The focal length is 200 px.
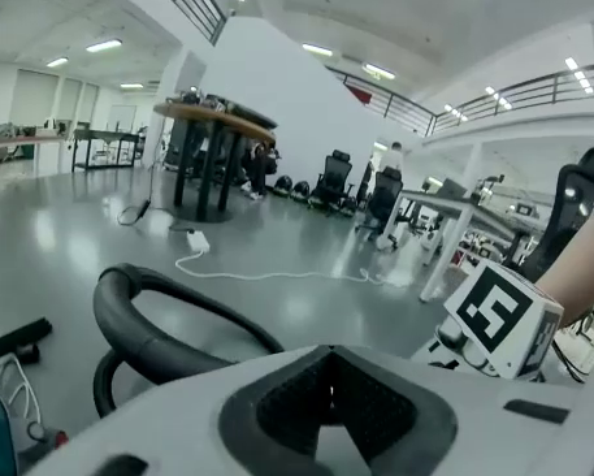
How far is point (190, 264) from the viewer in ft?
3.015

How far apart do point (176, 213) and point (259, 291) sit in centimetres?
110.5

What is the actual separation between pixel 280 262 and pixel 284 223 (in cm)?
93.8

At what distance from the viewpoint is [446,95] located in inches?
180.61

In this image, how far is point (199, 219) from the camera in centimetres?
149.4

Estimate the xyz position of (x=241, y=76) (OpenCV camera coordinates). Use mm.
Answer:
(-1252, -3328, 3445)

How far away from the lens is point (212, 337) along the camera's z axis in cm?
57.5

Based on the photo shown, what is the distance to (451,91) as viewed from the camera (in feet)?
14.032

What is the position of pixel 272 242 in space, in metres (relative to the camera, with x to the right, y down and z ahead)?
(-0.187, 0.033, 1.489)

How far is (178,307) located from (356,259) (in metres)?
1.371

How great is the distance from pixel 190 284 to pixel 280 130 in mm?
3771

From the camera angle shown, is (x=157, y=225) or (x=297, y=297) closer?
(x=297, y=297)

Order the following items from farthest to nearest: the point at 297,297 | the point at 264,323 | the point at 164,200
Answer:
the point at 164,200 → the point at 297,297 → the point at 264,323

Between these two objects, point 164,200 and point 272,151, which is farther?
point 272,151

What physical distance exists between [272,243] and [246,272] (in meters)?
0.487

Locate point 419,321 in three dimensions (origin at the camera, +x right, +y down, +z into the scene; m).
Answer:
(0.675, 0.473, 0.907)

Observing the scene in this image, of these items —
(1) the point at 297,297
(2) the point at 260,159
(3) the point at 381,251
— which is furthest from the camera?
(2) the point at 260,159

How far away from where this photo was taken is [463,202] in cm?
98.9

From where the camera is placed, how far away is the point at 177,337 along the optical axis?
0.535 metres

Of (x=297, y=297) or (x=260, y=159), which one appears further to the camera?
(x=260, y=159)

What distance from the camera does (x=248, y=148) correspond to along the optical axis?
3.235 metres

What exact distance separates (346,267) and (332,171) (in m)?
2.581

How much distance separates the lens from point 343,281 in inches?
46.33
